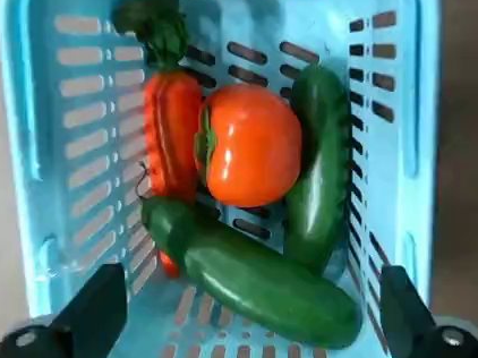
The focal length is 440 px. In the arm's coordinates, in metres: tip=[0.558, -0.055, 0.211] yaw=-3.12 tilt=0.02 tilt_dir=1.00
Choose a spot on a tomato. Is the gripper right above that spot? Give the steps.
Tomato: pixel (249, 146)
Where the gripper would land: (269, 176)
Error right in the image ≈ -0.012 m
Error up in the image ≈ 0.019 m
Image right, in the arm's axes = (cos(yaw), sin(yaw)) = (cos(-3.12), sin(-3.12)) = (-1.000, -0.022)
Image up, in the arm's axes = (-sin(yaw), cos(yaw)) = (0.022, -1.000)
Move = error right × image right + error up × image up = -0.012 × (-1.000, -0.022) + 0.019 × (0.022, -1.000) = (0.012, -0.019) m
Target = tip + move = (0.558, -0.055) + (0.012, -0.019) = (0.570, -0.074) m
Distance to move = √(0.012² + (-0.019)²) = 0.022 m
Lined up (within 0.02 m)? 0.022 ≥ 0.02, so no
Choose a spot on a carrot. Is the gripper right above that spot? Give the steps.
Carrot: pixel (171, 137)
Where the gripper would land: (269, 176)
Error right in the image ≈ -0.072 m
Error up in the image ≈ 0.019 m
Image right, in the arm's axes = (cos(yaw), sin(yaw)) = (cos(-3.12), sin(-3.12)) = (-1.000, -0.022)
Image up, in the arm's axes = (-sin(yaw), cos(yaw)) = (0.022, -1.000)
Move = error right × image right + error up × image up = -0.072 × (-1.000, -0.022) + 0.019 × (0.022, -1.000) = (0.072, -0.017) m
Target = tip + move = (0.558, -0.055) + (0.072, -0.017) = (0.630, -0.072) m
Distance to move = √(0.072² + (-0.017)²) = 0.074 m
Lined up (within 0.02 m)? 0.074 ≥ 0.02, so no
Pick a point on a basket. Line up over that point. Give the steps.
Basket: pixel (415, 70)
Where the gripper would land: (269, 176)
Error right in the image ≈ 0.069 m
Error up in the image ≈ 0.068 m
Image right, in the arm's axes = (cos(yaw), sin(yaw)) = (cos(-3.12), sin(-3.12)) = (-1.000, -0.022)
Image up, in the arm's axes = (-sin(yaw), cos(yaw)) = (0.022, -1.000)
Move = error right × image right + error up × image up = 0.069 × (-1.000, -0.022) + 0.068 × (0.022, -1.000) = (-0.068, -0.070) m
Target = tip + move = (0.558, -0.055) + (-0.068, -0.070) = (0.490, -0.125) m
Distance to move = √((-0.068)² + (-0.070)²) = 0.098 m
Lined up already (within 0.02 m)? 0.098 ≥ 0.02, so no
